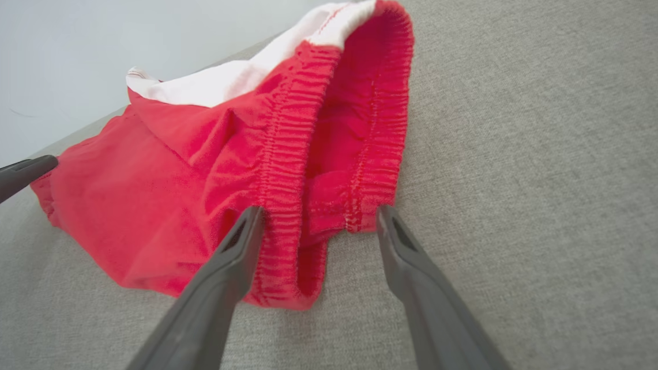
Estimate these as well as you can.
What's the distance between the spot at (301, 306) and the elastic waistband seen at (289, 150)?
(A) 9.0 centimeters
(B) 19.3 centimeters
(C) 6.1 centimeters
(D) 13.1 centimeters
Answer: C
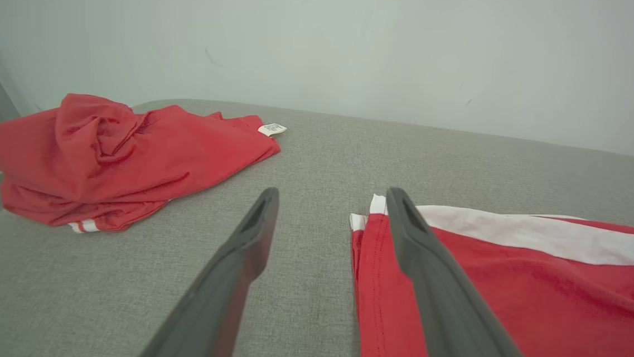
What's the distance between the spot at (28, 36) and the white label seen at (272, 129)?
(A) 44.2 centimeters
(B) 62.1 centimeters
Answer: B
